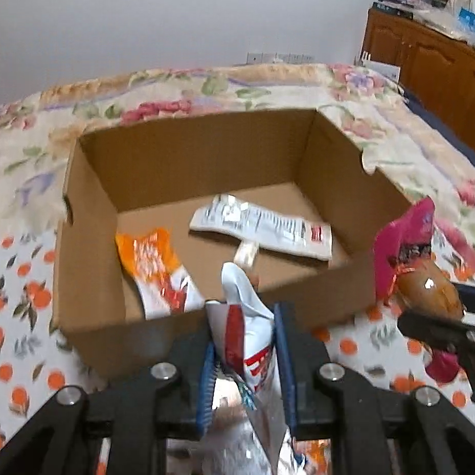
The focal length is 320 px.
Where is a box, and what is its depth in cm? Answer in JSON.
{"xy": [336, 291], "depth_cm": 24.5}
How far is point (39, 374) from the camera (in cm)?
23.7
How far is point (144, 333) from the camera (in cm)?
18.5
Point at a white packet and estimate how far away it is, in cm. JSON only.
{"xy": [265, 227], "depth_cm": 37.6}
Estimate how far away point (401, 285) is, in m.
0.167
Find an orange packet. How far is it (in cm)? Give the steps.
Pixel: (152, 265)
Edges: (133, 282), (180, 261)
Apparent size = √((180 − 133)² + (282 − 261)²) = 51 px
Real size ≈ 5.6 cm
Depth = focal length × real size / apparent size = 320 × 5.6 / 51 = 35.1 cm
